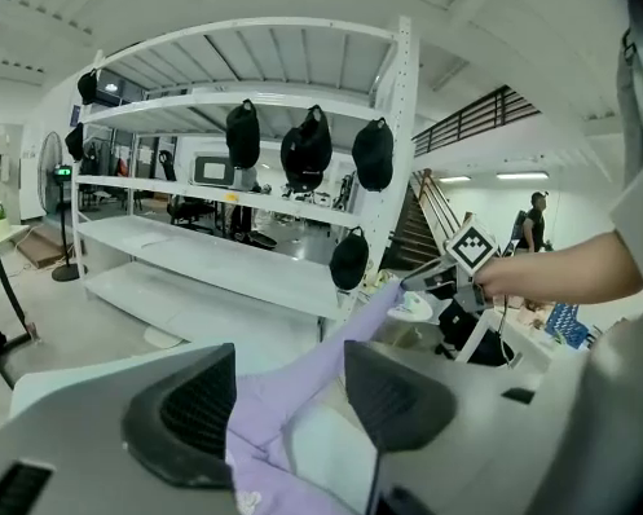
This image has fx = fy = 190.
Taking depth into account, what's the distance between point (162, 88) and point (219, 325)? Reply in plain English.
Close to 1992 millimeters.

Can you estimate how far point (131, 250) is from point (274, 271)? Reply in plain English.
Approximately 863 millimeters.

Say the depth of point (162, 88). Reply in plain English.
It's about 955 millimeters away.

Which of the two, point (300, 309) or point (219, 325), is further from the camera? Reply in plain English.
Point (219, 325) is further.

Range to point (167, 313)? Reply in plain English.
Maybe 1014 millimeters.

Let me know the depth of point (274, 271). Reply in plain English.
It's 1097 millimeters away.

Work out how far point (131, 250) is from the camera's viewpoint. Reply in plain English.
Estimated at 785 millimeters.

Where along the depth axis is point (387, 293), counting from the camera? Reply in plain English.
The camera is 387 millimeters from point (387, 293).

